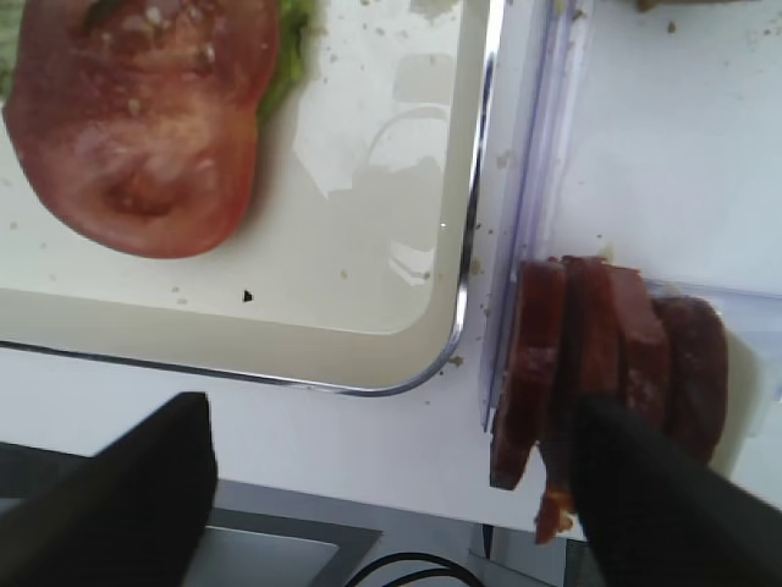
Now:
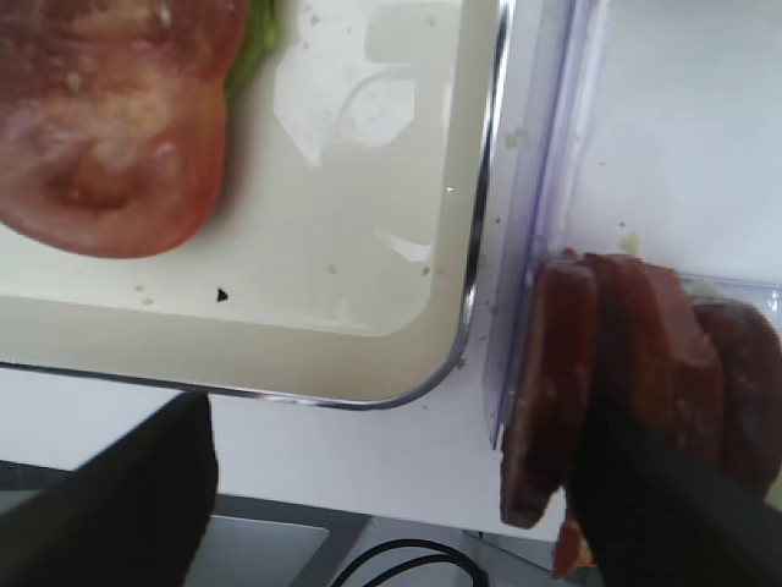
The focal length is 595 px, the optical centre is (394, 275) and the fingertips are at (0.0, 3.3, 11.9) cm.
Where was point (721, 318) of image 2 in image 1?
[674, 308]
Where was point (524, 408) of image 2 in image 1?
[506, 377]
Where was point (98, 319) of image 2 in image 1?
[139, 316]
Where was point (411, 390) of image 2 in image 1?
[412, 378]
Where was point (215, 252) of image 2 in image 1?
[243, 258]
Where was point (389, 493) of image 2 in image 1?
[392, 479]
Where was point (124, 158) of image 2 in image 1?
[171, 171]
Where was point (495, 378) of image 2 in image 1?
[488, 371]
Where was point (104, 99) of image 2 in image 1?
[157, 121]
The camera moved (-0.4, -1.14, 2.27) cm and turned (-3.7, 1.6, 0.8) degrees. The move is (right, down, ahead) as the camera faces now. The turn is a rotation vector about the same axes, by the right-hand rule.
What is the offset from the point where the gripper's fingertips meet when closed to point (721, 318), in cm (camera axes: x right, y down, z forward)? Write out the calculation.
Same point in image 1: (674, 308)
Lens distortion: small
With the camera's turn undone = (674, 308) rotated by (3.7, -1.6, -0.8) degrees = (654, 266)
Disparity in x = 654 - 721 = -67 px
Pixels from centre = 654 - 394 = 260 px
Depth = (focal length · move right - pixels from centre · move ahead) / disparity = (595 · (-0.4) - 260 · 2.27) / (-67) = (-238 - 590.2) / (-67) = -828.2 / (-67) = 12.4 cm
Right of the camera = (x - centre x) · depth / focal length = (721 - 394) · 12.4 / 595 = 6.8 cm
Down from the camera = (y - centre y) · depth / focal length = (318 - 275) · 12.4 / 595 = 0.9 cm
Offset = (right, down, depth) - fingertips = (6.8, 0.9, 12.4) - (0.0, 3.3, 11.9) = (6.8, -2.4, 0.5) cm
Would closing now pinch that exact spot? no
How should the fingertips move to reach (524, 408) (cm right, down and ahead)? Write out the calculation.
Same point in image 1: (506, 377)
Lens distortion: small
With the camera's turn undone = (506, 377) rotated by (3.7, -1.6, -0.8) degrees = (489, 336)
Disparity in y = 336 - 408 = -72 px
Pixels from centre = 336 - 275 = 61 px
Depth = (focal length · move down - pixels from centre · move ahead) / disparity = (595 · (-1.14) - 61 · 2.27) / (-72) = (-678.3 - 138.47) / (-72) = -816.77 / (-72) = 11.3 cm
Right of the camera = (x - centre x) · depth / focal length = (524 - 394) · 11.3 / 595 = 2.5 cm
Down from the camera = (y - centre y) · depth / focal length = (408 - 275) · 11.3 / 595 = 2.5 cm
Offset = (right, down, depth) - fingertips = (2.5, 2.5, 11.3) - (0.0, 3.3, 11.9) = (2.5, -0.8, -0.6) cm
Would closing now pinch that exact spot? maybe
